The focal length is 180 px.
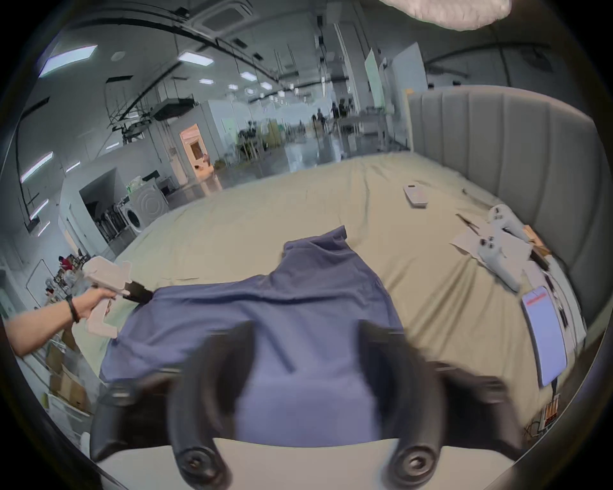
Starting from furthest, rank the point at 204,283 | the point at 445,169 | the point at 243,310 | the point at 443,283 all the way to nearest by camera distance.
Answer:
the point at 445,169, the point at 204,283, the point at 243,310, the point at 443,283

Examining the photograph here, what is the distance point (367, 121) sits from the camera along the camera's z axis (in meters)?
2.489

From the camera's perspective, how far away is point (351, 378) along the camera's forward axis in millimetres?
167

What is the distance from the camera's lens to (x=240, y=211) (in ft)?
2.151

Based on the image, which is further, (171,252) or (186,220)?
(186,220)

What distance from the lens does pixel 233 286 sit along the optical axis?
33.7 centimetres

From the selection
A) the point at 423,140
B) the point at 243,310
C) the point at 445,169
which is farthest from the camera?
the point at 423,140

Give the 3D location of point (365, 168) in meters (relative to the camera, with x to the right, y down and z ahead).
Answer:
(0.256, -0.337, 0.722)

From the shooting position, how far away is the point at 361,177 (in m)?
0.646

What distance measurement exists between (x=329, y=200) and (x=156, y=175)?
26.869 ft

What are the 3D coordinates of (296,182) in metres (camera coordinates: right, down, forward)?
(-0.045, -0.274, 0.762)

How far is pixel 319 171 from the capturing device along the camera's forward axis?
820 millimetres

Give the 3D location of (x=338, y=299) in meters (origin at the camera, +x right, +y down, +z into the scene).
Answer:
(0.048, 0.082, 0.265)

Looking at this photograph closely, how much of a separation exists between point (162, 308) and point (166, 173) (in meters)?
8.202

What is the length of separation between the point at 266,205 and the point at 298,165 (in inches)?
120.27

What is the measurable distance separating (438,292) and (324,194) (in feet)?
1.517

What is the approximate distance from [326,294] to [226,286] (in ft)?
0.684

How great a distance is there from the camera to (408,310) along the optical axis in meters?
0.220

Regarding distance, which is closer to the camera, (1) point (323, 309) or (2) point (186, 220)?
(1) point (323, 309)

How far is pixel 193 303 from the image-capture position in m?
0.327

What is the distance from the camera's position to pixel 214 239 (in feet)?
1.739

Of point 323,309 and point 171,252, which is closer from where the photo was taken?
point 323,309

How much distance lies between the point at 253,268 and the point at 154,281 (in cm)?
37.7
